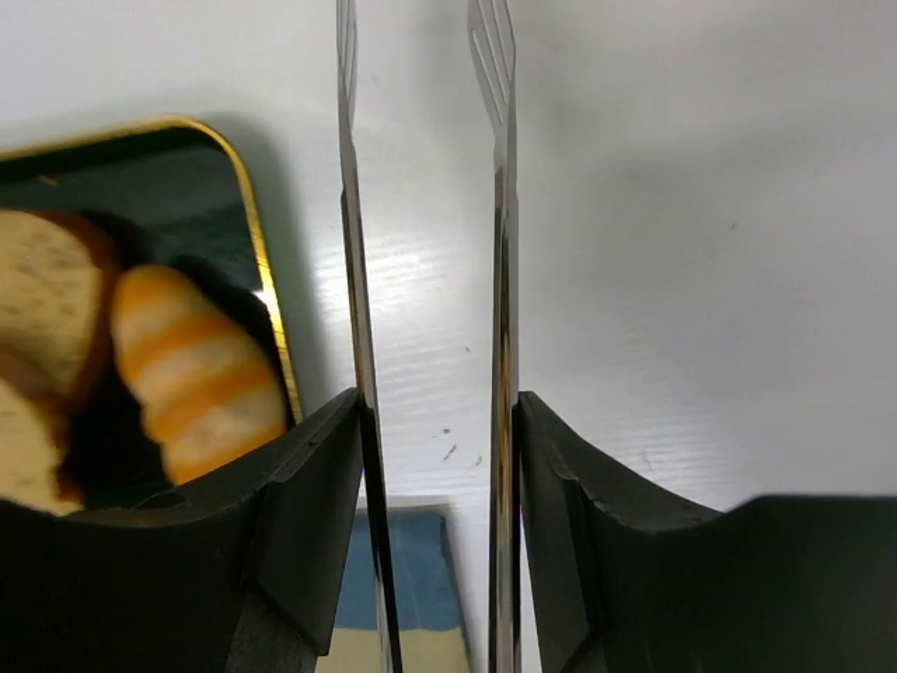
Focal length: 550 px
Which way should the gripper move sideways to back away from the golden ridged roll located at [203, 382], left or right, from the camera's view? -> right
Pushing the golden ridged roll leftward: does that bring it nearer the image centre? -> no
